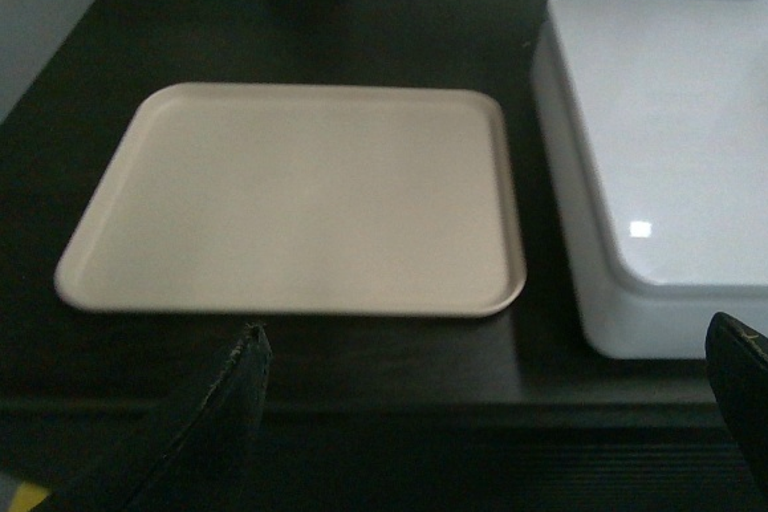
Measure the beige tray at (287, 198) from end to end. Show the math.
Physical size ~ 30.6 cm
Edge pixels: (94, 196), (513, 202)
Size in pixels = sqrt((513 - 94)**2 + (202 - 196)**2) = 419 px
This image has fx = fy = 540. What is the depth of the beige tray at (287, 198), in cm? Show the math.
Distance = focal length * physical size / size in pixels = 540 * 30.6 / 419 = 39.4 cm
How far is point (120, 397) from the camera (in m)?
0.312
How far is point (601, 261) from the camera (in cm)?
28.9
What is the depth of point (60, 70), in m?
0.493
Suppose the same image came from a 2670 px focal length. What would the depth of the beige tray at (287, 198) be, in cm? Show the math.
Distance = focal length * physical size / size in pixels = 2670 * 30.6 / 419 = 195.0 cm
